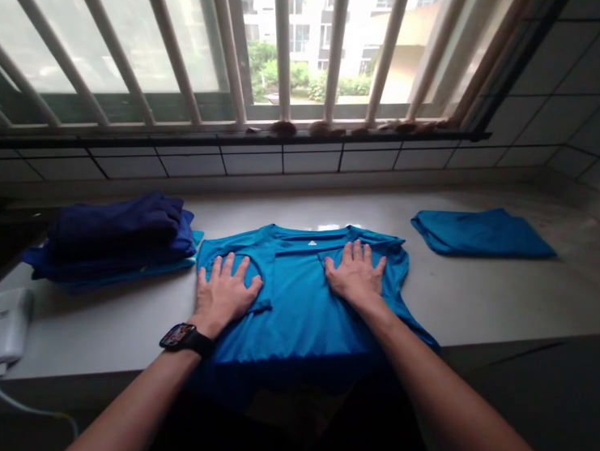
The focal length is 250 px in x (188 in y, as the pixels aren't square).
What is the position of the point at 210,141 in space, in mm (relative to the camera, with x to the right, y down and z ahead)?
(-208, -258, 584)

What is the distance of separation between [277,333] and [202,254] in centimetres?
24.0

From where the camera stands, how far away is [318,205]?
0.66 metres

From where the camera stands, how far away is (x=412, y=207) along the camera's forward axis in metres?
0.65

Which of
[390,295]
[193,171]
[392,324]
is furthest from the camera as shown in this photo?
[193,171]

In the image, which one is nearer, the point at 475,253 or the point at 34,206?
the point at 475,253

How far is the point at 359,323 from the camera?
38.2cm

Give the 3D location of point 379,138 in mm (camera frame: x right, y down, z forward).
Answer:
(192, -282, 625)

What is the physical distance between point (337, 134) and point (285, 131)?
0.408 feet

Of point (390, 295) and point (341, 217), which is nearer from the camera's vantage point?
point (390, 295)

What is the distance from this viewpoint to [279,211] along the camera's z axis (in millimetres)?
654

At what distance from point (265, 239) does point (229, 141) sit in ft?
1.03

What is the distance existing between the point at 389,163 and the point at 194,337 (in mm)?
666

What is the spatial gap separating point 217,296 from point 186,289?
0.09m

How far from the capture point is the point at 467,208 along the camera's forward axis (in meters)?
0.67

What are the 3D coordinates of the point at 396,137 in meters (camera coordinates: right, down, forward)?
(0.235, -0.282, 0.626)

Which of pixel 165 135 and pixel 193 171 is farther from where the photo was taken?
pixel 193 171

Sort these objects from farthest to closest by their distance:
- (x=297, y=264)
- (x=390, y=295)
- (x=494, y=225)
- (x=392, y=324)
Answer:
(x=494, y=225) → (x=297, y=264) → (x=390, y=295) → (x=392, y=324)

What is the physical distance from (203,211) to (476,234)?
0.62 meters

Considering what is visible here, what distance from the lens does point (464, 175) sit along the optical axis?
71.9cm

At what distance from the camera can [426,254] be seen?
0.51m

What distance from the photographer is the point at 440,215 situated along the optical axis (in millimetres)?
583

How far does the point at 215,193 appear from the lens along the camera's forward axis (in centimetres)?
66.7
